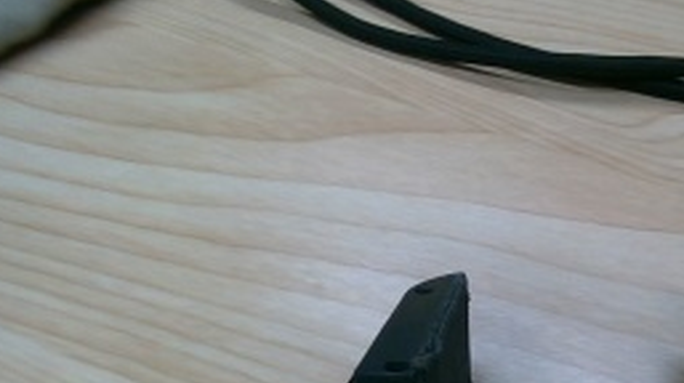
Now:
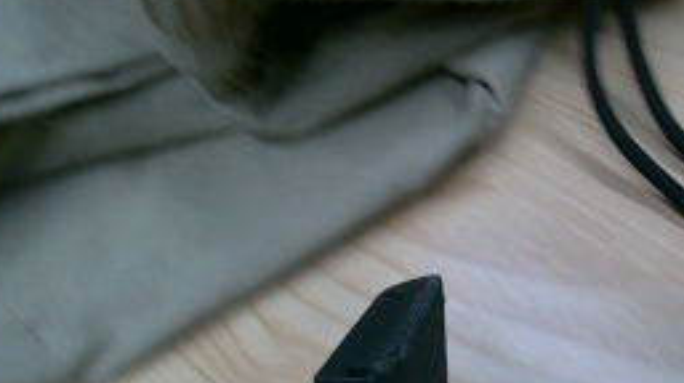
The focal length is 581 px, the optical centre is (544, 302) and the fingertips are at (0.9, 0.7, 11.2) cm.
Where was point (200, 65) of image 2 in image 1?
out of view
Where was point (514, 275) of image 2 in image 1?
[151, 91]
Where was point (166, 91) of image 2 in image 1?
out of view
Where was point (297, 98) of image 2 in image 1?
out of view
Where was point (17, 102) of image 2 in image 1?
out of view
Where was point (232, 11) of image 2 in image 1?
out of view
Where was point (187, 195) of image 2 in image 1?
out of view
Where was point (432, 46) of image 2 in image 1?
out of view
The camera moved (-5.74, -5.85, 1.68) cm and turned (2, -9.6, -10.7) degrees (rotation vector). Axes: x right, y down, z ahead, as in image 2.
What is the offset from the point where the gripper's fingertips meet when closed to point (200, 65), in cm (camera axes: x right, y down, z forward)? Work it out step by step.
In image 1: out of view, so can't triangulate
Depth ~ 16.1 cm
Right of the camera = (x - centre x) * depth / focal length = (200 - 544) * 16.1 / 581 = -9.5 cm
Down from the camera = (y - centre y) * depth / focal length = (65 - 302) * 16.1 / 581 = -6.6 cm
From the fingertips = (right, down, depth) - fingertips = (-9.5, -6.6, 16.1) - (0.9, 0.7, 11.2) = (-10.4, -7.3, 4.9) cm
Would closing now pinch that exact spot? no
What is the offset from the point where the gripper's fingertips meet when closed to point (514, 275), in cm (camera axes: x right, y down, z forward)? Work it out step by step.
In image 1: (151, 91)
Lens distortion: small
With the camera's turn undone = (151, 91) rotated by (-2, 9.6, 10.7) degrees = (321, 76)
Shift in y = 76 - 275 = -199 px
Pixels from centre = 76 - 302 = -226 px
Depth = (focal length * move down - pixels from centre * move ahead) / shift = (581 * (-5.85) - (-226) * 1.68) / (-199) = (-3398.85 - (-379.68)) / (-199) = -3019.17 / (-199) = 15.2 cm
Right of the camera = (x - centre x) * depth / focal length = (514 - 544) * 15.2 / 581 = -0.8 cm
Down from the camera = (y - centre y) * depth / focal length = (275 - 302) * 15.2 / 581 = -0.7 cm
From the fingertips = (right, down, depth) - fingertips = (-0.8, -0.7, 15.2) - (0.9, 0.7, 11.2) = (-1.7, -1.4, 4.0) cm
Would closing now pinch that exact spot? no
